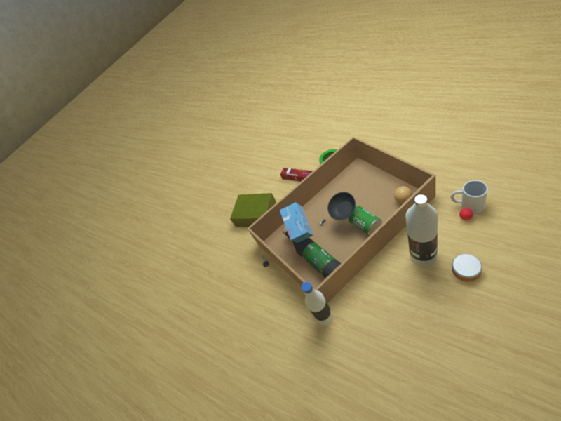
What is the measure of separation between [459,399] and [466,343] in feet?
0.501

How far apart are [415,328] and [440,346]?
0.271ft

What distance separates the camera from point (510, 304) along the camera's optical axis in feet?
3.410

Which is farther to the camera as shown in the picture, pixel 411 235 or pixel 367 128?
pixel 367 128

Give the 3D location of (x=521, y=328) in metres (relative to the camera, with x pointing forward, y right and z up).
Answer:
(0.994, 0.674, -0.331)

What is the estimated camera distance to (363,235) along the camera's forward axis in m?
1.338

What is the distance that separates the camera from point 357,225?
132.1 cm

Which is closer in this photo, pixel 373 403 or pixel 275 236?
pixel 373 403

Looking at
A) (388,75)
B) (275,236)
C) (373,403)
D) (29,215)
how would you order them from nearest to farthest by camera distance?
(373,403) → (275,236) → (388,75) → (29,215)

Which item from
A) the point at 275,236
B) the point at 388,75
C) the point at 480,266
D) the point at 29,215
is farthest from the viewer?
the point at 29,215

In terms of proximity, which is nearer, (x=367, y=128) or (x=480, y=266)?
(x=480, y=266)

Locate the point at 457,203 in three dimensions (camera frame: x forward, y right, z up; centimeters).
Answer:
(129.4, 64.5, 2.4)

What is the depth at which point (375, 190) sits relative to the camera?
1.448 meters

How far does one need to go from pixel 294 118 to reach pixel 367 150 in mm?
581

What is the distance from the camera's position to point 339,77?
79.56 inches

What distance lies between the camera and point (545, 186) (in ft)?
4.015

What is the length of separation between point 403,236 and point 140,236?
4.015ft

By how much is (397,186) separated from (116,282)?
4.272ft

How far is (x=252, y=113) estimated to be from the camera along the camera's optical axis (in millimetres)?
2089

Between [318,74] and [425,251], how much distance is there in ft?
4.544

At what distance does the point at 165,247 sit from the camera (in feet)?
5.404

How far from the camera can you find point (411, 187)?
4.588ft

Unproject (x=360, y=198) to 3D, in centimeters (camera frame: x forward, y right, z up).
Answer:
(144.9, 32.7, 5.0)
